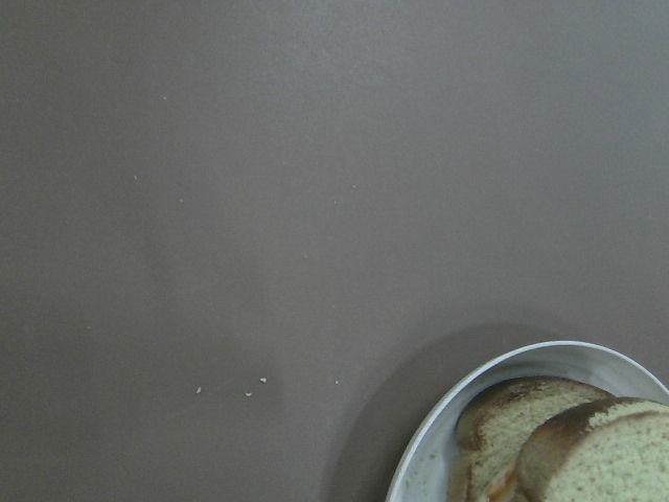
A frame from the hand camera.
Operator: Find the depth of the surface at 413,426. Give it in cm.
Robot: Around 24.4 centimetres.
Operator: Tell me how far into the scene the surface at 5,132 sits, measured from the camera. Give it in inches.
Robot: Around 8.0 inches.
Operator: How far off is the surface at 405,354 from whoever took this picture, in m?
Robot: Around 0.247 metres.
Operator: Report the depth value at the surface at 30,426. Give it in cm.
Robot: Around 19.5 centimetres.
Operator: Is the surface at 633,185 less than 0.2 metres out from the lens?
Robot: No.
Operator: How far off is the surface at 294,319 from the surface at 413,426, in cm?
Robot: Around 8.1 centimetres.
